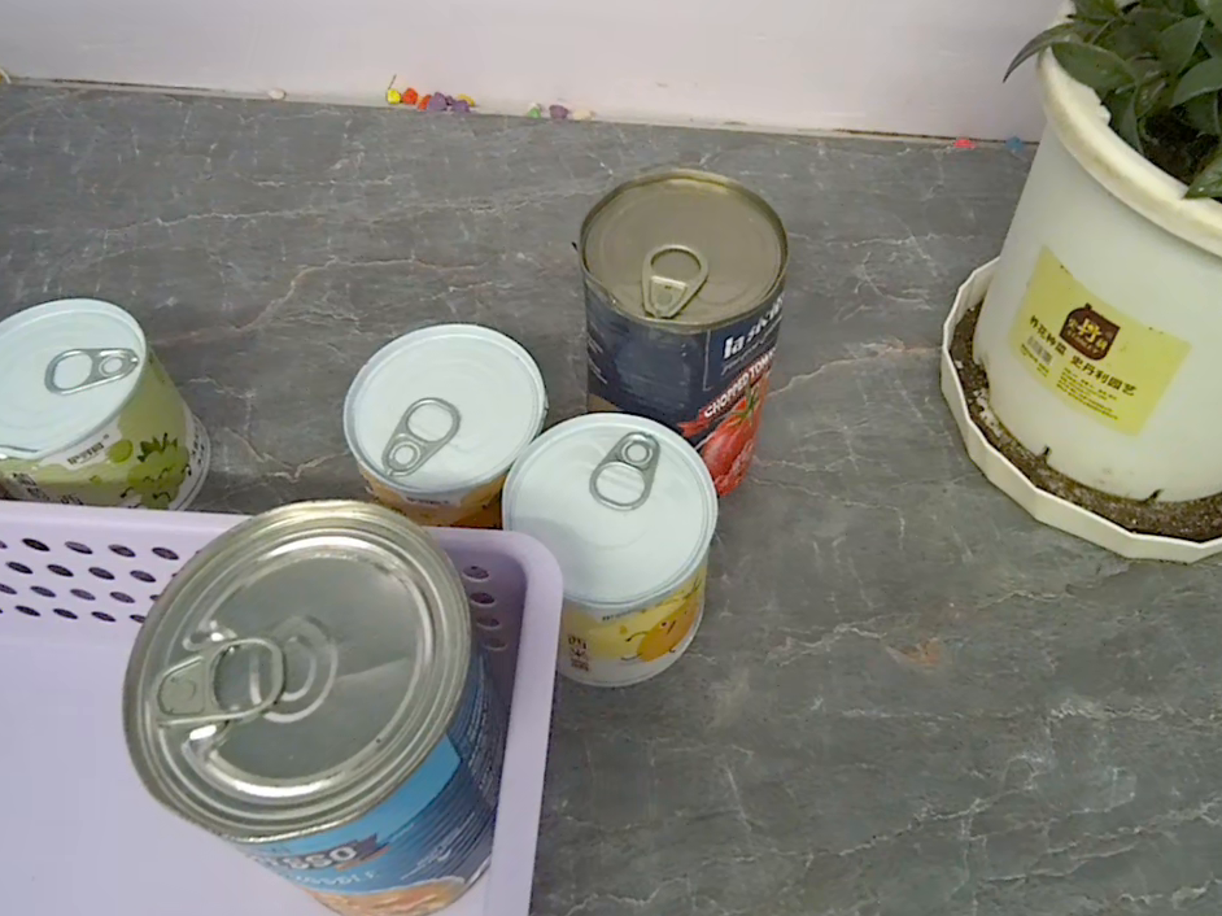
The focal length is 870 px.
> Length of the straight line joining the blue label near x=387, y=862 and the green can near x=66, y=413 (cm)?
21 cm
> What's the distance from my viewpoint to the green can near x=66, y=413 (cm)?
33 cm
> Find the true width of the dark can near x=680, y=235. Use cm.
7 cm
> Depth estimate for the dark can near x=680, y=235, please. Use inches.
12 in
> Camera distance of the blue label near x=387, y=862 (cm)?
23 cm
